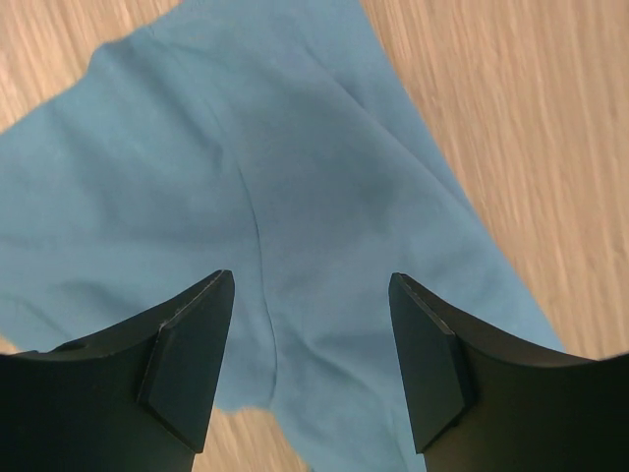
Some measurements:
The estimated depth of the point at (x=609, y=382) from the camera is 1.7 in.
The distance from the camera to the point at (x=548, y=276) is 11.2 in.
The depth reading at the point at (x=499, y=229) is 10.8 in.
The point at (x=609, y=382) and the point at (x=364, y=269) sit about 8.4 in from each other.
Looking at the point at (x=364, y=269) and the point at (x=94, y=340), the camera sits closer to the point at (x=94, y=340).
